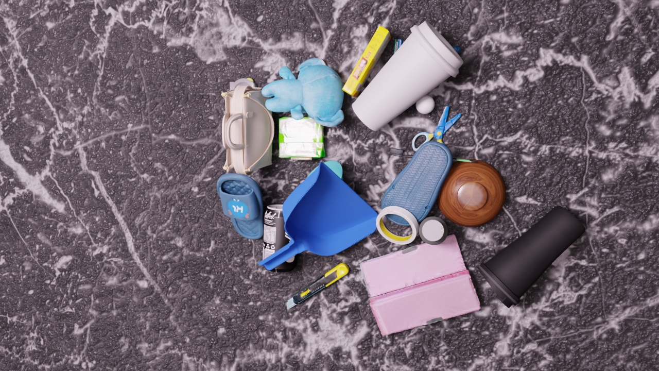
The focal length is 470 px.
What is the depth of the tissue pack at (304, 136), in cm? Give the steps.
Edge pixels: (278, 138), (323, 138)
Actual size across the view ≈ 10.4 cm
Size in the image = 323 − 278 = 45 px
Depth = focal length × actual size / size in the image = 470 × 10.4 / 45 = 108.6 cm
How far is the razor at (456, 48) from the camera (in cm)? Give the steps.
Edge pixels: (393, 46), (460, 47)
Actual size across the view ≈ 14.4 cm
Size in the image = √((460 − 393)² + (47 − 46)²) = 67 px
Depth = focal length × actual size / size in the image = 470 × 14.4 / 67 = 101.0 cm
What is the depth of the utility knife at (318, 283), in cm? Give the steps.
Edge pixels: (286, 307), (348, 265)
Actual size across the view ≈ 17.7 cm
Size in the image = √((348 − 286)² + (307 − 265)²) = 75 px
Depth = focal length × actual size / size in the image = 470 × 17.7 / 75 = 110.9 cm
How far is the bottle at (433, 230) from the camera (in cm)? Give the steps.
Edge pixels: (418, 230), (448, 230)
Actual size across the view ≈ 6.2 cm
Size in the image = 448 − 418 = 30 px
Depth = focal length × actual size / size in the image = 470 × 6.2 / 30 = 97.1 cm
